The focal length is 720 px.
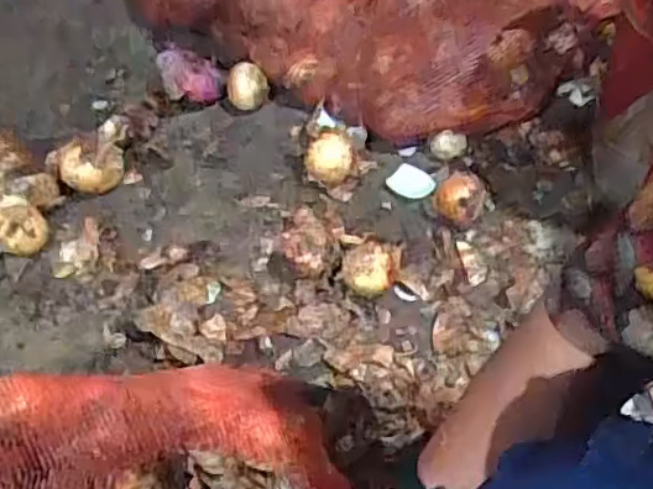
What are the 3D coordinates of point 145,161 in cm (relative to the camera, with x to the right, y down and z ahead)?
(-24.7, -11.4, 100.8)

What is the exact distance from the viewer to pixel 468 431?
423 millimetres

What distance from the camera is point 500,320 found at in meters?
0.816

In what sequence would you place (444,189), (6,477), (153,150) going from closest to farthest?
(6,477) < (444,189) < (153,150)

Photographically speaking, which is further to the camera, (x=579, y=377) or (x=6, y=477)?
(x=6, y=477)

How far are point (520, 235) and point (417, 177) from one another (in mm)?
156

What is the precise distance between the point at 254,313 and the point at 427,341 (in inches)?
8.09

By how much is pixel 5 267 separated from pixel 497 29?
0.696 metres

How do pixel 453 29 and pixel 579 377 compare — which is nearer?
pixel 579 377

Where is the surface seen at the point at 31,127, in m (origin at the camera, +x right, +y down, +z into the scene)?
(-0.446, -0.176, 1.128)

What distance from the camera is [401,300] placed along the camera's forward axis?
2.787 ft

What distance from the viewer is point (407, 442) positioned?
735mm

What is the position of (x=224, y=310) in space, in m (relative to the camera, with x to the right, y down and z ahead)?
(-0.118, 0.078, 0.850)

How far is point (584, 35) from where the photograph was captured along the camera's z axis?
98.5 centimetres

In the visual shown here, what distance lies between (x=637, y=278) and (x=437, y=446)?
174mm

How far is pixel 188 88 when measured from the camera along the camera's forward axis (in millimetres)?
1042

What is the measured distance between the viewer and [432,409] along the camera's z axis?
746 millimetres

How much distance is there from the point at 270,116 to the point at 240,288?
0.297 metres

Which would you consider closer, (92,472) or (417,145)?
(92,472)

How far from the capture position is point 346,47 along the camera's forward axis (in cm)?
97.7

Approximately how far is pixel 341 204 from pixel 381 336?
0.203 m

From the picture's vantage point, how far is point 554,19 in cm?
97.2

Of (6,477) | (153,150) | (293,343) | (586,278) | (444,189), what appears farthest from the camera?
(153,150)
